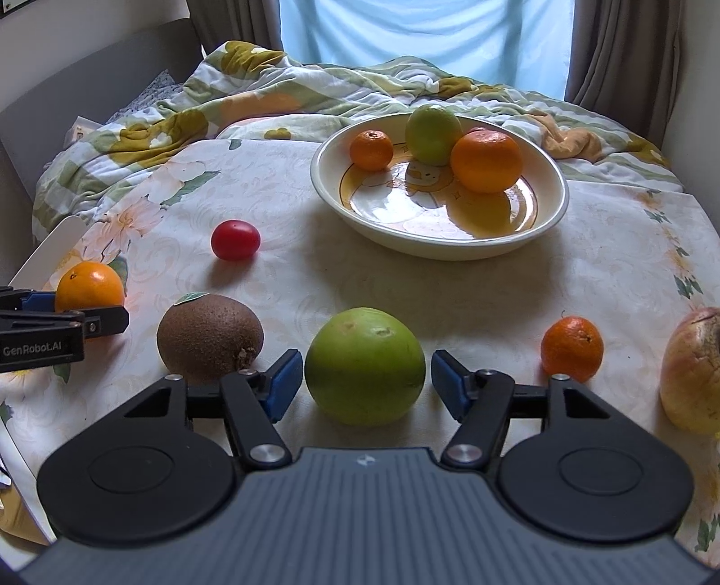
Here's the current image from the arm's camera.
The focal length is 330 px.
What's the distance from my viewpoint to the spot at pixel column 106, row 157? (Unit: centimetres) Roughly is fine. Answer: It's about 68 centimetres away.
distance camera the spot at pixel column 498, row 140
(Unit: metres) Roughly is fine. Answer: Depth: 0.22 metres.
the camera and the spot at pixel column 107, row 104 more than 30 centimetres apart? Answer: Yes.
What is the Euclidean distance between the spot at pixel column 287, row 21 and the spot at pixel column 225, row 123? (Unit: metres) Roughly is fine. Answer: About 0.86 metres.
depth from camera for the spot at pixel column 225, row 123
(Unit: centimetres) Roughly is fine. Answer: It's roughly 80 centimetres from the lens.
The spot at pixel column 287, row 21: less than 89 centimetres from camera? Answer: No.
